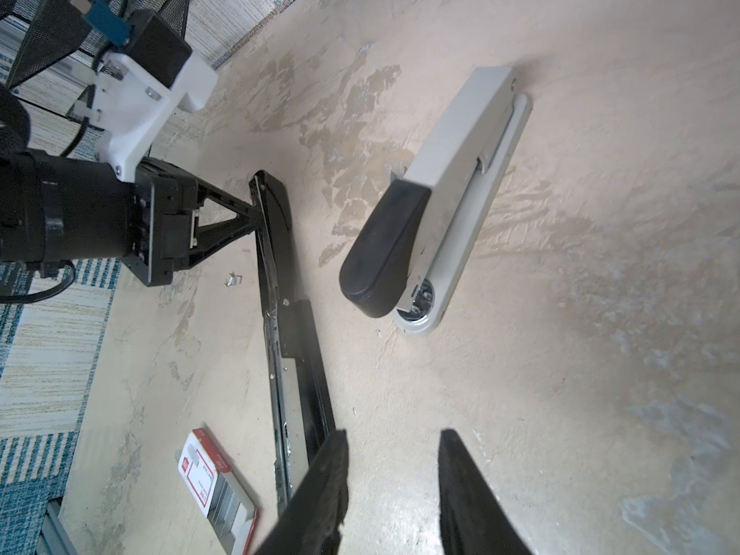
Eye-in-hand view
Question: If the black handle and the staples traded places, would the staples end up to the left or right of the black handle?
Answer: right

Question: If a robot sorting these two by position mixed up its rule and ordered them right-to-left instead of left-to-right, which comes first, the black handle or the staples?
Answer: the black handle

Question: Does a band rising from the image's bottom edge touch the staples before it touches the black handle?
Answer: yes

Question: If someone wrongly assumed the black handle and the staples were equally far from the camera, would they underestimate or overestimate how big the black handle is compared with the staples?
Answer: overestimate

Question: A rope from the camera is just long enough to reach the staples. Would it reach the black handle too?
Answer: yes

